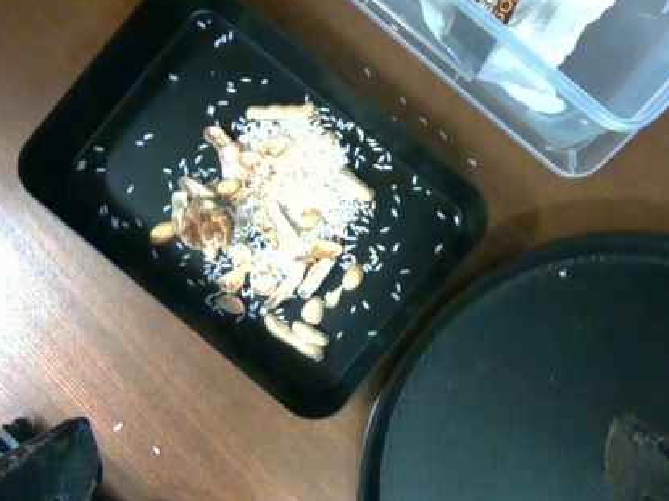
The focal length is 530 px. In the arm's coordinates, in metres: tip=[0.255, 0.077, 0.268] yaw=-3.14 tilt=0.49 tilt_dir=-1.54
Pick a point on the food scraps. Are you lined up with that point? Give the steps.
Food scraps: pixel (274, 210)
Where the gripper would land: (361, 320)
Gap right in the picture ≈ -0.063 m
Gap up in the picture ≈ 0.078 m
Picture right, in the arm's axes = (cos(yaw), sin(yaw)) = (cos(-3.14), sin(-3.14)) = (-1.000, -0.002)
Picture up, in the arm's axes = (-sin(yaw), cos(yaw)) = (0.002, -1.000)
Move = gap right × picture right + gap up × picture up = -0.063 × (-1.000, -0.002) + 0.078 × (0.002, -1.000) = (0.063, -0.078) m
Target = tip + move = (0.255, 0.077) + (0.063, -0.078) = (0.318, -0.001) m
Distance to move = √(0.063² + (-0.078)²) = 0.100 m
Lined up (within 0.02 m)? 0.100 ≥ 0.02, so no
